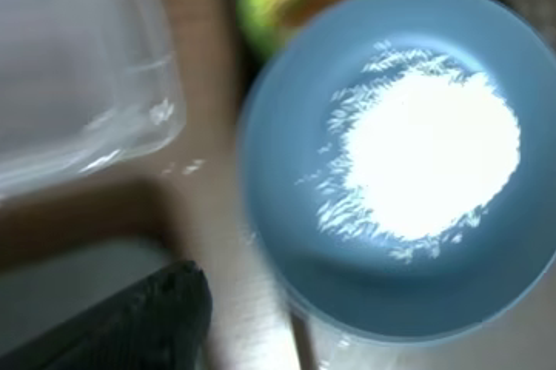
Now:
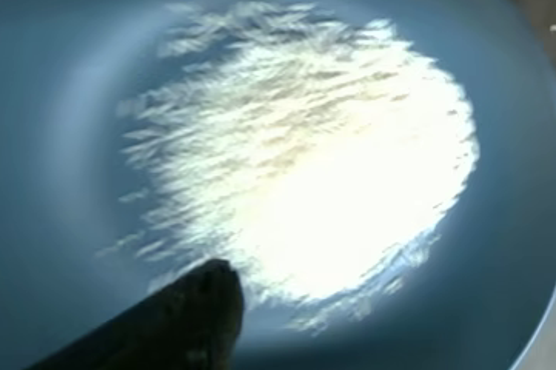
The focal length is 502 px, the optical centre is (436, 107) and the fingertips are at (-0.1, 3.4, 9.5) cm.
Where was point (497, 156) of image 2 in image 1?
[531, 164]
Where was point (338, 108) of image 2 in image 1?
[446, 117]
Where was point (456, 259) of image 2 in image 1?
[494, 230]
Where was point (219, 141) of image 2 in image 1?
[376, 126]
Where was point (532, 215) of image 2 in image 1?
[547, 206]
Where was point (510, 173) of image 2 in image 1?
[538, 174]
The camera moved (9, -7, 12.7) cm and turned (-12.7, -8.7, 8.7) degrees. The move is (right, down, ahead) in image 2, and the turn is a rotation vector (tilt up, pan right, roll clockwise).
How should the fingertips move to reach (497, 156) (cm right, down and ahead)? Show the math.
Match in image 1: (531, 164)
Lens distortion: small
Corrected for the turn = (531, 164) rotated by (12.7, 8.7, -8.7) degrees = (613, 31)
Disparity in y = 31 - 156 = -125 px
Pixels from centre = 31 - 107 = -76 px
Depth = (focal length · move down - pixels from centre · move ahead) / disparity = (502 · (-7) - (-76) · 12.7) / (-125) = (-3514 - (-965.2)) / (-125) = -2548.8 / (-125) = 20.4 cm
Right of the camera = (x - centre x) · depth / focal length = (497 - 436) · 20.4 / 502 = 2.5 cm
Down from the camera = (y - centre y) · depth / focal length = (156 - 107) · 20.4 / 502 = 2.0 cm
Offset = (right, down, depth) - fingertips = (2.5, 2.0, 20.4) - (-0.1, 3.4, 9.5) = (2.6, -1.4, 10.9) cm
Would closing now pinch that exact spot? no
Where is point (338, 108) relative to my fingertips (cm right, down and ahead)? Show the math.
Match in image 1: (446, 117)
Lens distortion: small
Corrected for the turn = (446, 117) rotated by (12.7, 8.7, -8.7) degrees = (517, -4)
Disparity in x = 517 - 338 = 179 px
Pixels from centre = 517 - 436 = 81 px
Depth = (focal length · move right - pixels from centre · move ahead) / disparity = (502 · 9 - 81 · 12.7) / 179 = (4518 - 1028.7) / 179 = 3489.3 / 179 = 19.5 cm
Right of the camera = (x - centre x) · depth / focal length = (338 - 436) · 19.5 / 502 = -3.8 cm
Down from the camera = (y - centre y) · depth / focal length = (108 - 107) · 19.5 / 502 = 0.0 cm
Offset = (right, down, depth) - fingertips = (-3.8, 0.0, 19.5) - (-0.1, 3.4, 9.5) = (-3.7, -3.4, 10.0) cm
Would closing now pinch that exact spot? no
